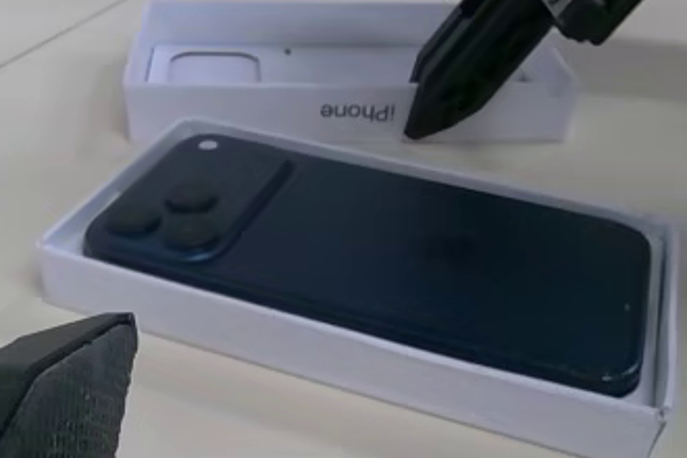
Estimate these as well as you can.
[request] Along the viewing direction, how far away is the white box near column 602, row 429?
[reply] 19.2cm
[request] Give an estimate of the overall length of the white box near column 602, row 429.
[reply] 17.0cm
